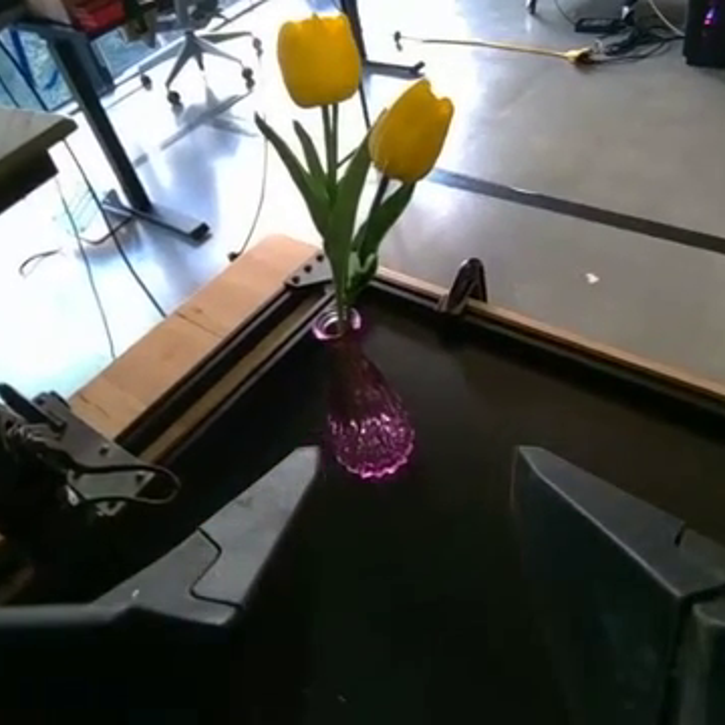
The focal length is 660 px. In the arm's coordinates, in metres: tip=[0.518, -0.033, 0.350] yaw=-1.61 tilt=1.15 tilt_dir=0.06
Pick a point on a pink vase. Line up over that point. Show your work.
Pink vase: at (369, 427)
Going straight down, the gripper lands: below the picture
Error right in the picture ≈ -0.081 m
Error up in the picture ≈ 0.261 m
Picture right, in the arm's axes = (cos(yaw), sin(yaw)) = (cos(-1.61), sin(-1.61)) = (-0.039, -0.999)
Picture up, in the arm's axes = (-sin(yaw), cos(yaw)) = (0.999, -0.039)
Move = error right * picture right + error up * picture up = -0.081 * (-0.039, -0.999) + 0.261 * (0.999, -0.039) = (0.264, 0.071) m
Goal = tip + move = (0.518, -0.033) + (0.264, 0.071) = (0.782, 0.038) m
Length of the move = sqrt(0.264^2 + 0.071^2) = 0.273 m
Lined up to begin with (within 0.02 m)? 0.273 >= 0.02, so no
